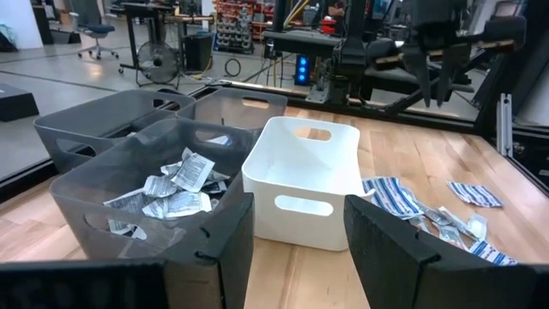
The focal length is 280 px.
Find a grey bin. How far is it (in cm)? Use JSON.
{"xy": [75, 136], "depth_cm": 32.5}
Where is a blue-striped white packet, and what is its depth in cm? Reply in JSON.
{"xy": [473, 194], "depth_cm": 43.6}
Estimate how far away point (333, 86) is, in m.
0.72
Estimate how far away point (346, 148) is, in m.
0.43
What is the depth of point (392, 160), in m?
0.53
